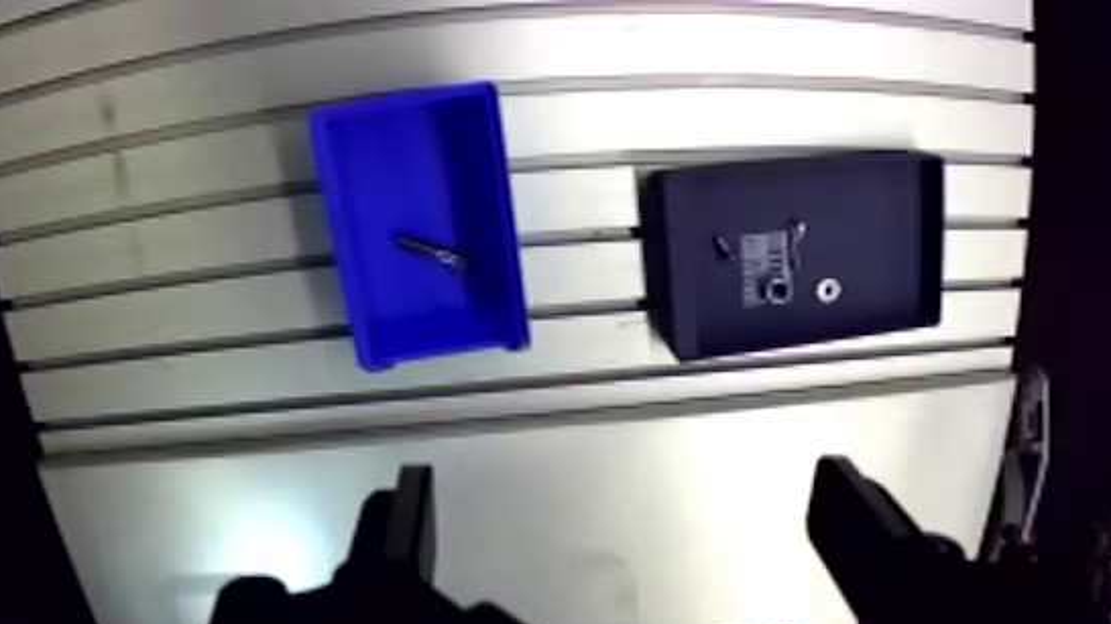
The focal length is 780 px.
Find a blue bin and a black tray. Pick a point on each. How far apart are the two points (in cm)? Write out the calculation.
Blue bin: at (367, 181), depth ≈ 47.9 cm
Black tray: at (880, 222), depth ≈ 49.6 cm
Gap across the image ≈ 35.5 cm
Depth gap = 49.6 - 47.9 = 1.7 cm
Straight-line distance = √(gap across the image² + depth gap²) = √(35.5² + 1.7²) = 35.5 cm
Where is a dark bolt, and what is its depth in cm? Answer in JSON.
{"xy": [432, 255], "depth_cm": 49.3}
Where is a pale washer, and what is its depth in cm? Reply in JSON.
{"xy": [829, 291], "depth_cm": 51.3}
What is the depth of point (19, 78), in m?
0.437
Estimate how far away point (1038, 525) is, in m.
1.768
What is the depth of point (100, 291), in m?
0.508
